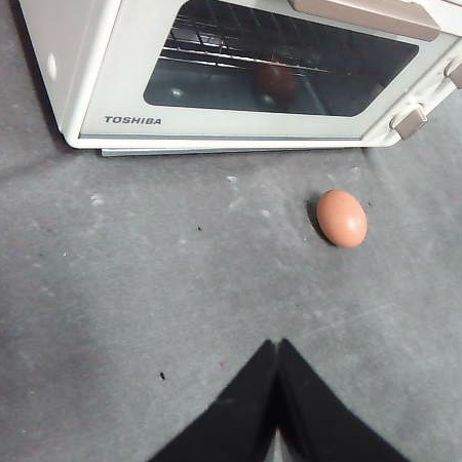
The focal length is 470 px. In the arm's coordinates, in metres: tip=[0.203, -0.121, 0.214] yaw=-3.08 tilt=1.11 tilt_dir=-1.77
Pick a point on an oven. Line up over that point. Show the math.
Oven: at (85, 65)
Where the gripper would land: below the picture
Gap right in the picture: about -0.085 m
Gap up in the picture: about 0.195 m
Picture right, in the arm's axes = (cos(yaw), sin(yaw)) = (cos(-3.08), sin(-3.08)) = (-0.998, -0.062)
Picture up, in the arm's axes = (-sin(yaw), cos(yaw)) = (0.062, -0.998)
Move = gap right * picture right + gap up * picture up = -0.085 * (-0.998, -0.062) + 0.195 * (0.062, -0.998) = (0.097, -0.189) m
Goal = tip + move = (0.203, -0.121) + (0.097, -0.189) = (0.300, -0.310) m
Distance to move = sqrt(0.097^2 + (-0.189)^2) = 0.212 m
Lined up before the move (within 0.02 m)? 0.212 >= 0.02, so no
